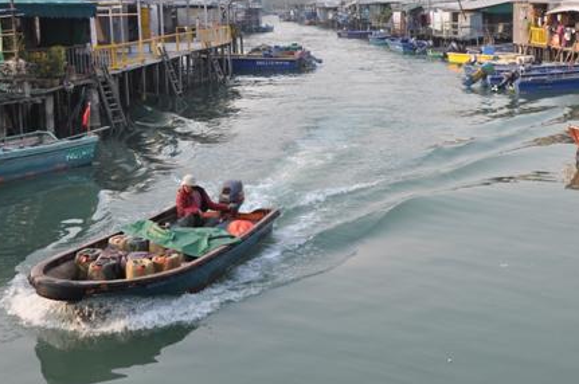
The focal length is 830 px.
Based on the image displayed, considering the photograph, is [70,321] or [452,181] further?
[452,181]

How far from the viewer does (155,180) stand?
883 inches

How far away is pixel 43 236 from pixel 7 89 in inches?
283

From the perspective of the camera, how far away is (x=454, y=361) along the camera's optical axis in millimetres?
11220

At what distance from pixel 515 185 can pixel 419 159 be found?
3873 millimetres

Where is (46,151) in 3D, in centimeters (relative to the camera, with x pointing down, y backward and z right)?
(-107, -2203, -629)

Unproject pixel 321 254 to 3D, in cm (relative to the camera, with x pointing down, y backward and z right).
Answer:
(119, -1578, 62)

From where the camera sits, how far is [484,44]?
5926 centimetres

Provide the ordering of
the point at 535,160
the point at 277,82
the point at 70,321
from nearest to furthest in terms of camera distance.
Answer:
the point at 70,321 < the point at 535,160 < the point at 277,82

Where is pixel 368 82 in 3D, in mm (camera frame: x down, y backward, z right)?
(-6098, -45705, 4408)

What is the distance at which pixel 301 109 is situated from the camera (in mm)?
35164

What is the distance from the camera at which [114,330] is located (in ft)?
41.1

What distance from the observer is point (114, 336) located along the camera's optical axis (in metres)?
12.4

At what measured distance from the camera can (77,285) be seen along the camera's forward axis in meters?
11.9

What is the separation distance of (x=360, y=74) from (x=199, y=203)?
36.2m

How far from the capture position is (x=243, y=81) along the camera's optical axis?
50415 mm

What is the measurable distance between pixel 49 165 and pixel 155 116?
41.0ft

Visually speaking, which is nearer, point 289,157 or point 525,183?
point 525,183

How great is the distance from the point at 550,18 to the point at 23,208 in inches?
1536

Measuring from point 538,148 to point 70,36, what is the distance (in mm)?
16825

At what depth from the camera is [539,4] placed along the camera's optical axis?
51.4 m

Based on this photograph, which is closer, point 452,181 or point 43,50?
point 452,181

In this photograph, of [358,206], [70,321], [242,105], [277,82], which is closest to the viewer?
[70,321]
